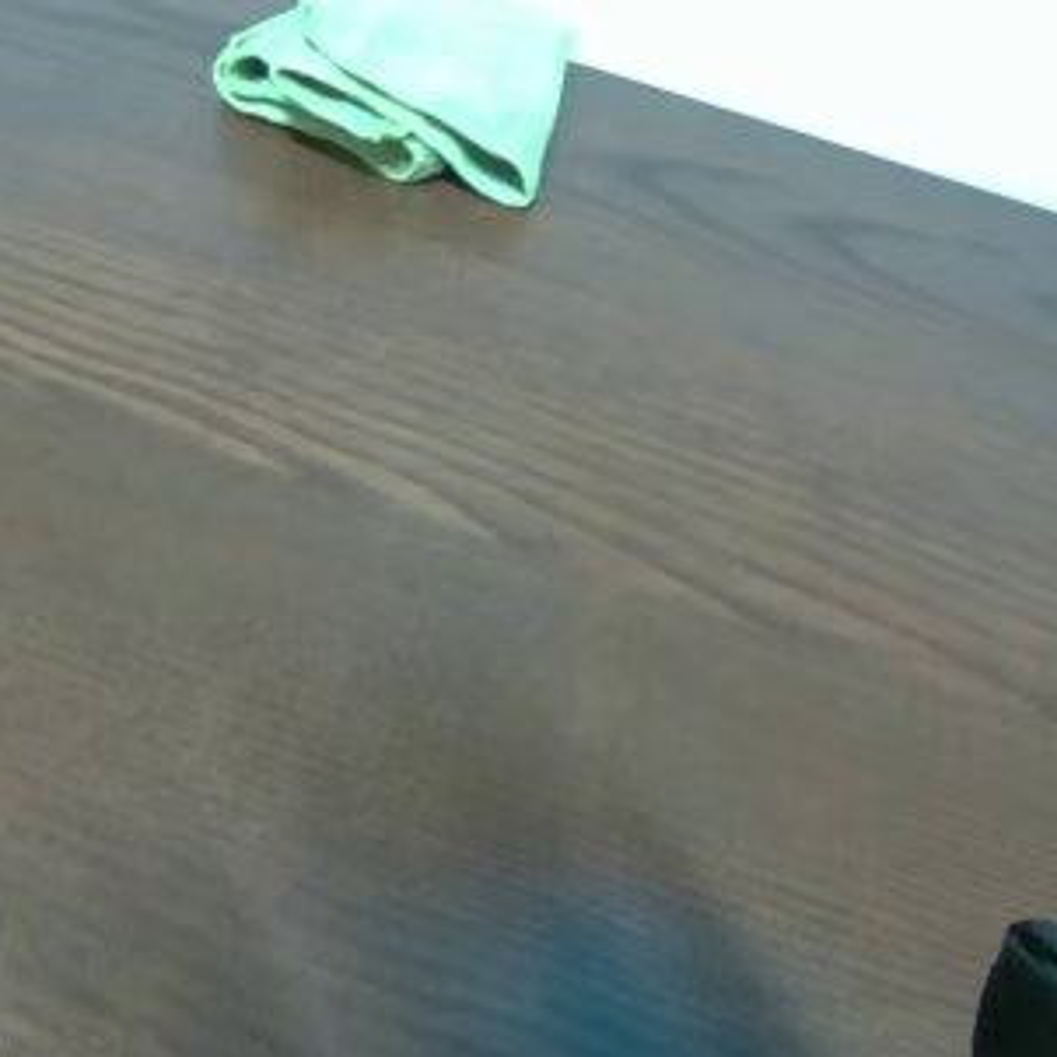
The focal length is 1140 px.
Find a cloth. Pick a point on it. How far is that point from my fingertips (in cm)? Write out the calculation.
Where the fingertips would meet: at (439, 979), depth ≈ 9.5 cm
Cloth: at (407, 68), depth ≈ 43.8 cm
Ahead = object depth − fingertip depth = 43.8 − 9.5 = 34.3 cm
Right of the fingertips ≈ -1.6 cm
Down from the fingertips ≈ -23.0 cm
Distance = √(ahead² + right² + down²) = √(34.3² + (-1.6)² + (-23.0)²) = 41.3 cm
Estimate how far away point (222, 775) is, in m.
0.26
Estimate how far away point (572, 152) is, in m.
0.50
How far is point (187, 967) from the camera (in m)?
0.22
